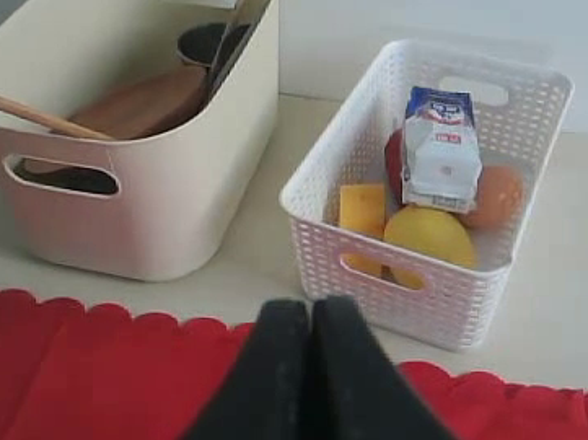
How wide does the hand have to open to take the milk carton?
1.9 inches
